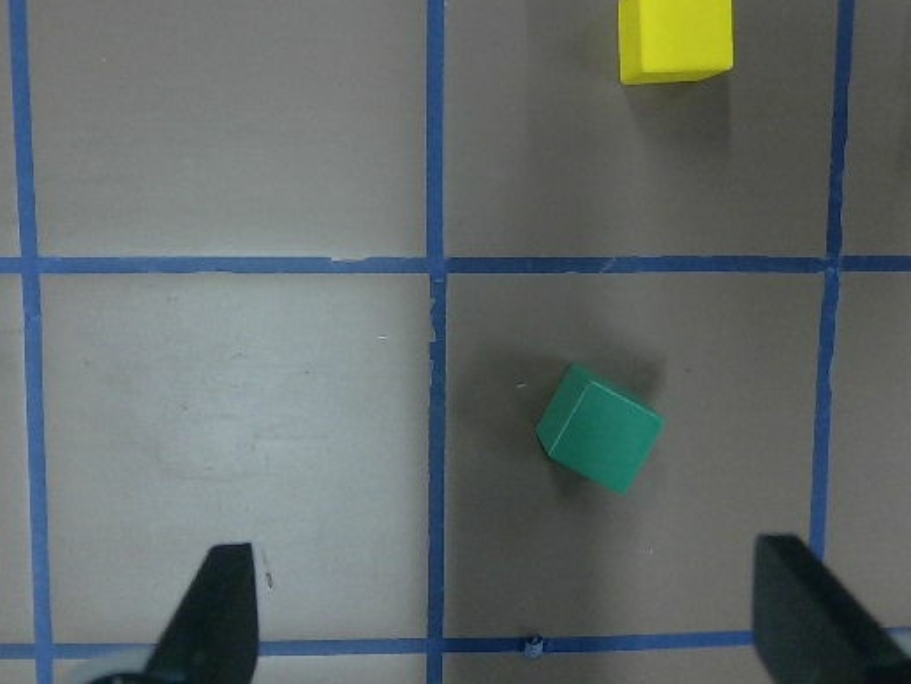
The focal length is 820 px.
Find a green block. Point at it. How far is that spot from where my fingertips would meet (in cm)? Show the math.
Where the fingertips would meet: at (498, 557), depth ≈ 16.0 cm
Green block: at (596, 429), depth ≈ 45.0 cm
Ahead = object depth − fingertip depth = 45.0 − 16.0 = 29.0 cm
Right of the fingertips ≈ 7.7 cm
Down from the fingertips ≈ 3.3 cm
Total distance = √(ahead² + right² + down²) = √(29.0² + 7.7² + 3.3²) = 30.2 cm
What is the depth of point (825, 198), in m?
0.496
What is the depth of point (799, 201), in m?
0.495
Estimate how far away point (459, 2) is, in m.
0.477
